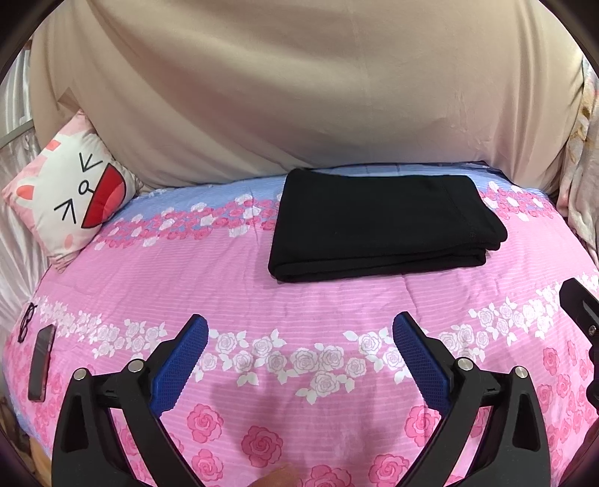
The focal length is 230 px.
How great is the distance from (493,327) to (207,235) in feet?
1.443

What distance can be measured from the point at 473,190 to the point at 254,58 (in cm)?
40.9

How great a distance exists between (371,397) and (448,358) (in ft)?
0.423

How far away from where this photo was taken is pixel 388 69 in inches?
10.43

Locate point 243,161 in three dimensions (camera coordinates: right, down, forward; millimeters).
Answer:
(-125, -196, 472)

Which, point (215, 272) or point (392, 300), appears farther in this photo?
point (215, 272)

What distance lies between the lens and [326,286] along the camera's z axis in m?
0.268

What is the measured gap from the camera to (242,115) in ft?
1.180

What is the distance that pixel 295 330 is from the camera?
22.7cm

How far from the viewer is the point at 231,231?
37.5cm

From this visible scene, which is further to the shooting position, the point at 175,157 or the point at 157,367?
the point at 175,157

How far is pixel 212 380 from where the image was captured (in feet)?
0.618

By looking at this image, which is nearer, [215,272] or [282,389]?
[282,389]

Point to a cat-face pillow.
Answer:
[75,195]

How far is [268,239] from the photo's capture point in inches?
13.71

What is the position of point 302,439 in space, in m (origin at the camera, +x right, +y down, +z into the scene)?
(0.001, 0.153, 0.143)

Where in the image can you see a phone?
(41, 363)

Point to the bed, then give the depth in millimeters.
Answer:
(300, 300), 256 millimeters

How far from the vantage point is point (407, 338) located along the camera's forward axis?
0.301 feet

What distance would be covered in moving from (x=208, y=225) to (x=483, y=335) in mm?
449
